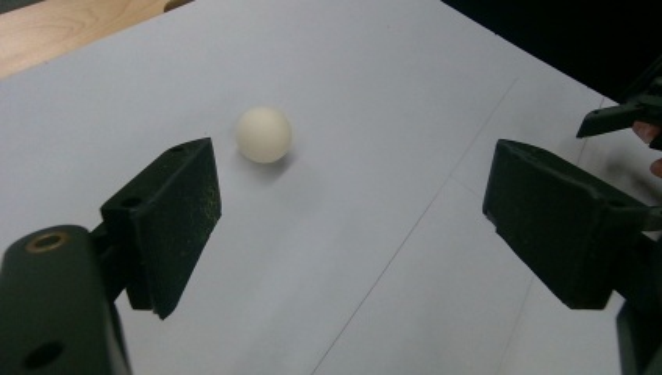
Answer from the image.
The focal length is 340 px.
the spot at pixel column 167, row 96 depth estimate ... 0.269m
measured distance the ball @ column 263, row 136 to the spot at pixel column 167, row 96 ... 0.102m
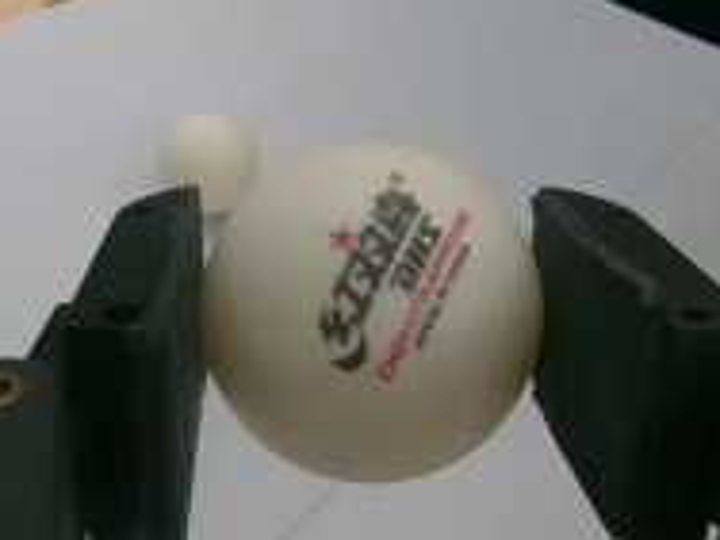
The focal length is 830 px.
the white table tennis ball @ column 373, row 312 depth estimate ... 0.100m
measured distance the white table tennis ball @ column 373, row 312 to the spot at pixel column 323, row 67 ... 0.357m
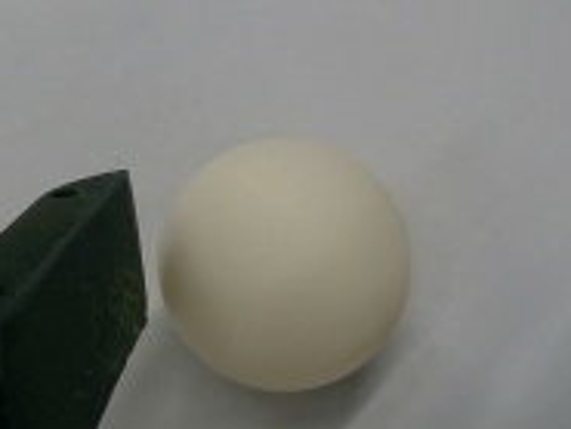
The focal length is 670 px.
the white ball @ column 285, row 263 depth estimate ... 0.091m
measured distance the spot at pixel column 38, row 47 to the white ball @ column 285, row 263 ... 0.086m
